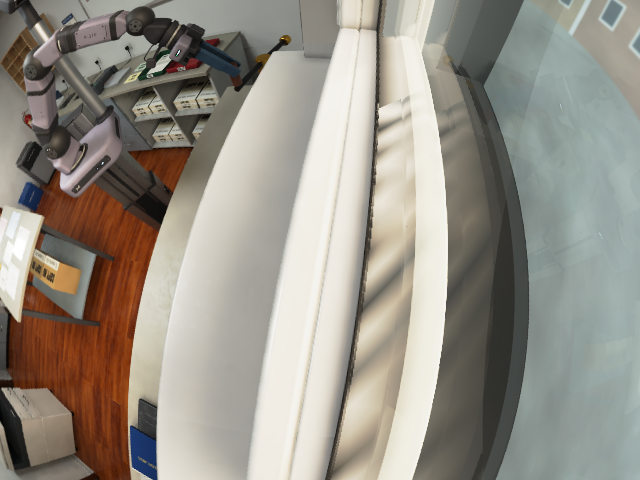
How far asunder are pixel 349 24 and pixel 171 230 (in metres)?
0.856

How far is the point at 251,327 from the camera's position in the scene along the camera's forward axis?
0.637ft

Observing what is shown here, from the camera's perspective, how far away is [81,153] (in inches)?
20.92

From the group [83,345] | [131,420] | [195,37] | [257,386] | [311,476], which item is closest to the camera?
[311,476]

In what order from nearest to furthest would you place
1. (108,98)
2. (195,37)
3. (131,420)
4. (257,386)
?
(257,386)
(195,37)
(131,420)
(108,98)

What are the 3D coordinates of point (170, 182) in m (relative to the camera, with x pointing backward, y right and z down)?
(-1.897, -1.313, -0.505)

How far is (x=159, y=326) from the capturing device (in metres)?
0.687

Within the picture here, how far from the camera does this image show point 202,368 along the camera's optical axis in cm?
18.2

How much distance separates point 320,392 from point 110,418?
8.468 ft

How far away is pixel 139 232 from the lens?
175.3cm

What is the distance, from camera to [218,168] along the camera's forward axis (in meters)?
0.247

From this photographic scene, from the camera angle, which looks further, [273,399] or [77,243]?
[77,243]

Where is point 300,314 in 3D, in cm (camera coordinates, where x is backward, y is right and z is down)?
(-10.1, -0.8, 3.1)

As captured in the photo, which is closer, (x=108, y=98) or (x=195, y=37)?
(x=195, y=37)

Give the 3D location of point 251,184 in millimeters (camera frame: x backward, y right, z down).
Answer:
(-238, -68, -55)

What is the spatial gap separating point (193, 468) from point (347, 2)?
45.8cm

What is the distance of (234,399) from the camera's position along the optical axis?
17.3 cm

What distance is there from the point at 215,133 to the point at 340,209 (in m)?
1.037

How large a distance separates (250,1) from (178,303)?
1.876 m

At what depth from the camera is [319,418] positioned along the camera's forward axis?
3.38 inches

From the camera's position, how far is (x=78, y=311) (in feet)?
4.308

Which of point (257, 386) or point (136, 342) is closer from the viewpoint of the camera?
point (257, 386)

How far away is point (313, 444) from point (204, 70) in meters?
1.656
